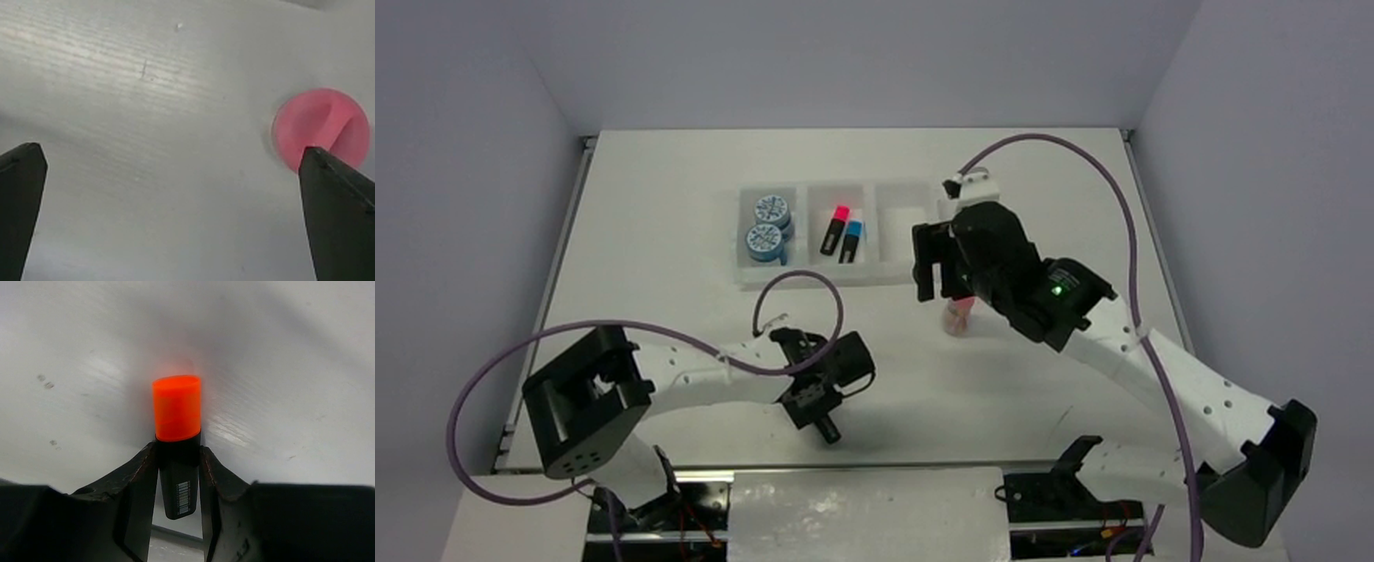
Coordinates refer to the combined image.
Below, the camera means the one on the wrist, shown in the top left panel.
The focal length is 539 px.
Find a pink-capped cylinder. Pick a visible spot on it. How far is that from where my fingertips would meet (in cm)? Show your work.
Where the fingertips would meet: pixel (169, 158), depth ≈ 14.9 cm
Pink-capped cylinder: pixel (322, 129), depth ≈ 22.6 cm
Ahead = object depth - fingertip depth = 22.6 - 14.9 = 7.7 cm
Right of the fingertips ≈ 6.1 cm
Down from the fingertips ≈ -0.2 cm
Total distance = √(ahead² + right² + down²) = √(7.7² + 6.1² + (-0.2)²) = 9.8 cm
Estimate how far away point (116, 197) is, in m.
0.367
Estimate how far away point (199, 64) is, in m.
0.368
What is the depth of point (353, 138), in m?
0.232
